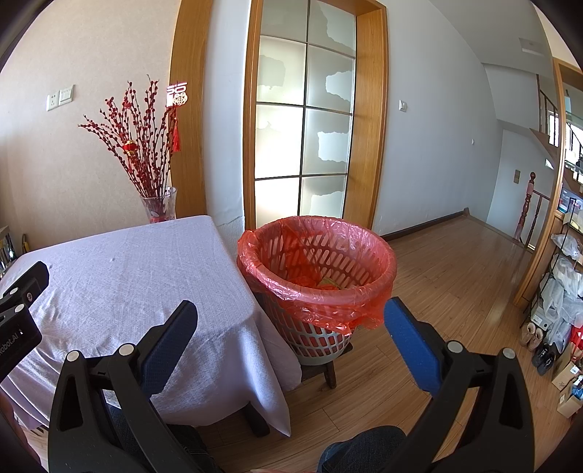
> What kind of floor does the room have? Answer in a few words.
Brown wood-look planks
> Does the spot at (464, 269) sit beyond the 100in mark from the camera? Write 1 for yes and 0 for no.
0
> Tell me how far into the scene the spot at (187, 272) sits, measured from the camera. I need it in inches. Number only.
13.6
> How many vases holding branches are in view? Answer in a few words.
One vase
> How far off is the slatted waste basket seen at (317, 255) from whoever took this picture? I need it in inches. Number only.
22.6
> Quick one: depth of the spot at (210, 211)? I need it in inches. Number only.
43.7
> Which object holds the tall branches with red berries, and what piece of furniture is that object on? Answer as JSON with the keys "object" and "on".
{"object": "vase", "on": "table"}
